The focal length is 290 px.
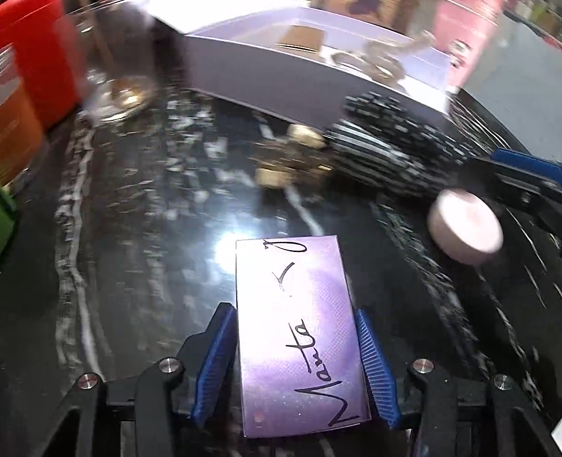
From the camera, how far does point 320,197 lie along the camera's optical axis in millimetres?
176

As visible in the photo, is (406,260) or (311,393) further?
(406,260)

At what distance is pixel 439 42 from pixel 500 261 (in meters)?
0.304

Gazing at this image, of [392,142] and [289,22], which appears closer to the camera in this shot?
[392,142]

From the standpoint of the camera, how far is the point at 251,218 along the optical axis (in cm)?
16.2

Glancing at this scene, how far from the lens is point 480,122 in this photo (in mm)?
285

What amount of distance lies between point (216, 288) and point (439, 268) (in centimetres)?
12.9

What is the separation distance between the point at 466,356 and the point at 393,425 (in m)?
0.095

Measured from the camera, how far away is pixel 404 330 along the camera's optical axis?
129 mm

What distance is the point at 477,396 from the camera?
0.190 feet

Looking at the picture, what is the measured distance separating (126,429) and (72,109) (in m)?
0.295

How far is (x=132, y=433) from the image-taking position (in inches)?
3.53

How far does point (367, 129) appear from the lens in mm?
166

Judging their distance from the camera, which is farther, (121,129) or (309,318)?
(121,129)

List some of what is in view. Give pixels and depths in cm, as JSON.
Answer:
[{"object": "purple card box", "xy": [301, 341], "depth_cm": 10.5}]

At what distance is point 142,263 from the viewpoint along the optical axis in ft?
0.455

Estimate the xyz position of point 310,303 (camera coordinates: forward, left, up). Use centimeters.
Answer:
(11.5, -1.2, -3.1)

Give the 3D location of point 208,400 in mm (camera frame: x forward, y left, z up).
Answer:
(70, 22, -50)
